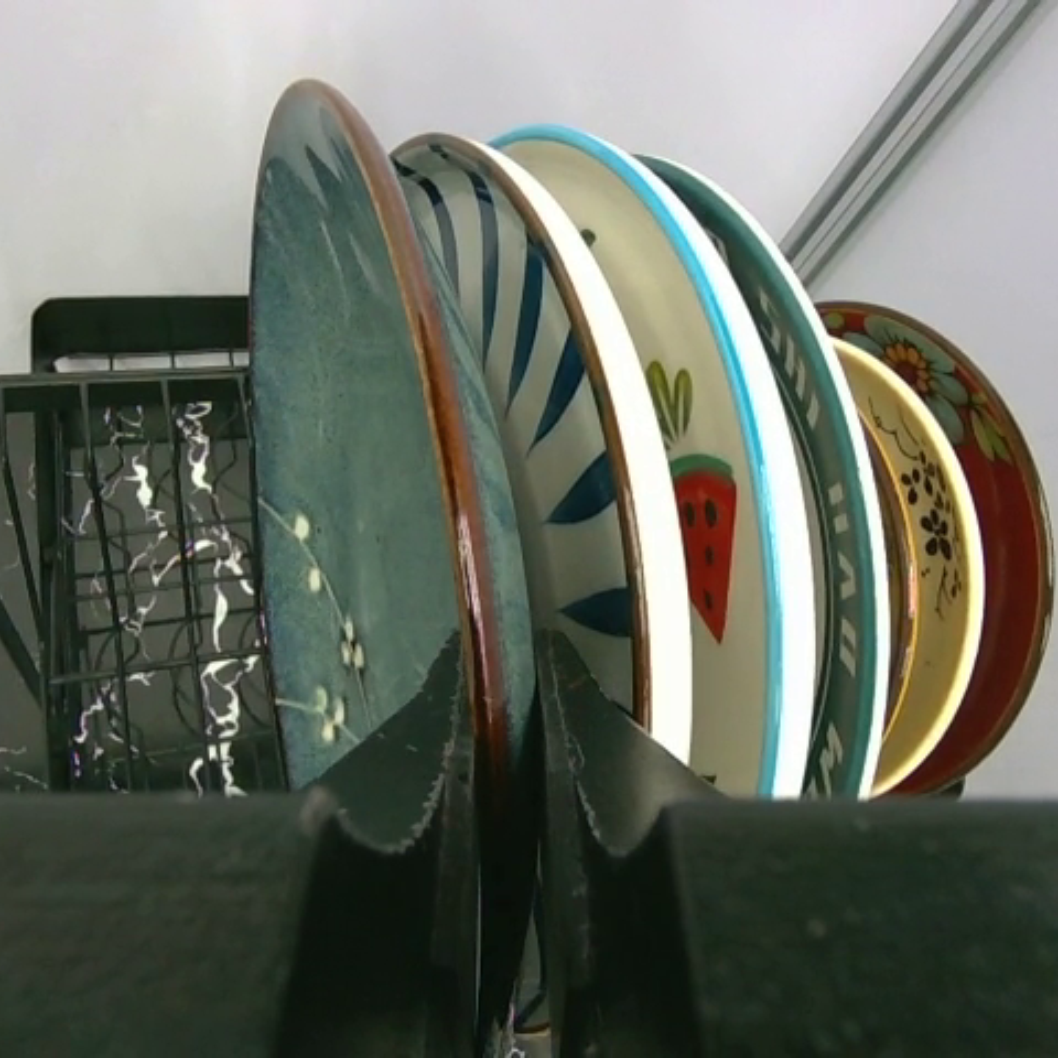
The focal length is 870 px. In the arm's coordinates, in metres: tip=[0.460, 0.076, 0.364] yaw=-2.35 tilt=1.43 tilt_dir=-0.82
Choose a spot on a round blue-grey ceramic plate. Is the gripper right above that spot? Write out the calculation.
Round blue-grey ceramic plate: at (391, 552)
Going straight down, the gripper lands at: (330, 923)
Offset right in the image ≈ -0.017 m, after correcting for the viewing angle (in raw pixels, the point is right of the landing spot)
Offset up in the image ≈ 0.040 m
Image right, in the arm's axes = (cos(yaw), sin(yaw)) = (cos(-2.35), sin(-2.35)) = (-0.703, -0.711)
Image up, in the arm's axes = (-sin(yaw), cos(yaw)) = (0.711, -0.703)
Move = offset right × image right + offset up × image up = -0.017 × (-0.703, -0.711) + 0.040 × (0.711, -0.703) = (0.040, -0.016) m
New position = tip + move = (0.460, 0.076) + (0.040, -0.016) = (0.500, 0.060) m
Length of the move = √(0.040² + (-0.016)²) = 0.043 m
Lined up (within 0.02 m)? 0.043 ≥ 0.02, so no
